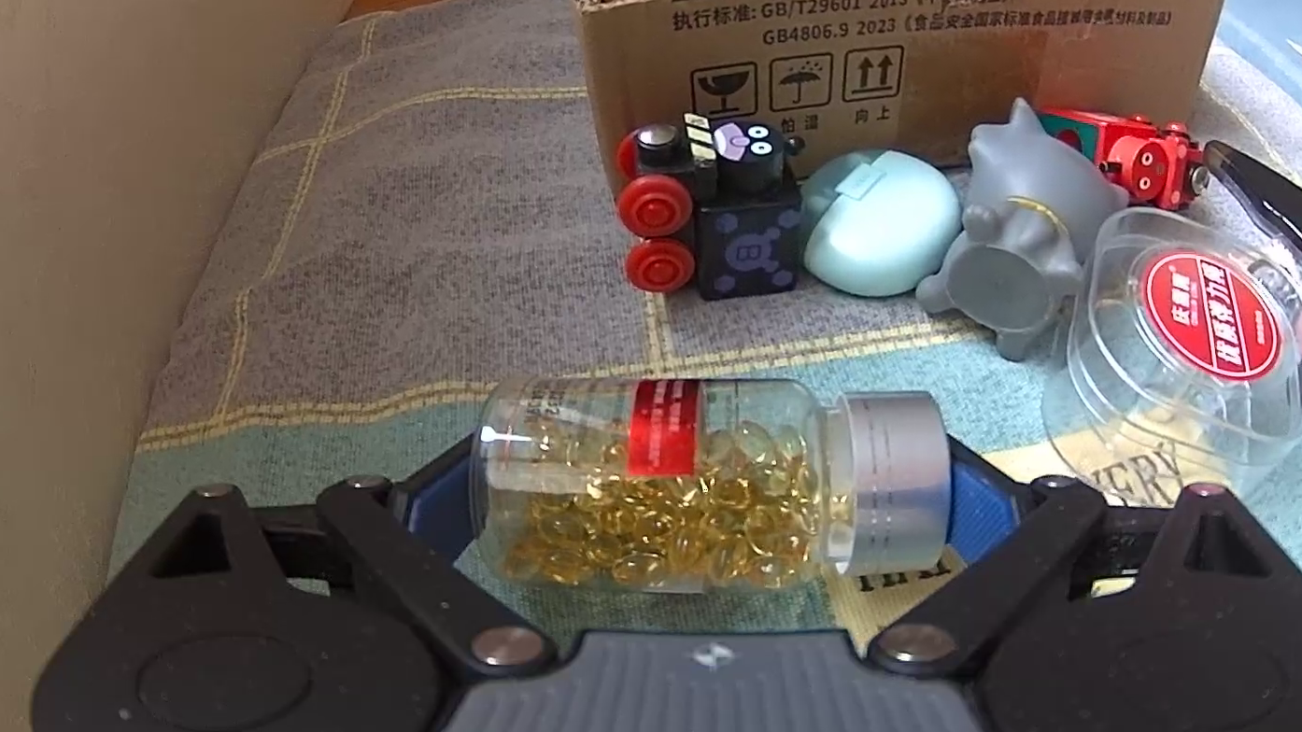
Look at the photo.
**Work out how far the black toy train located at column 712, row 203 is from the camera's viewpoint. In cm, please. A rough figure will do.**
19 centimetres or so.

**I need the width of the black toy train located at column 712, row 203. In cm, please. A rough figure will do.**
5 centimetres, roughly.

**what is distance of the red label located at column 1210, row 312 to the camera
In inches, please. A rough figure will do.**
Roughly 6 inches.

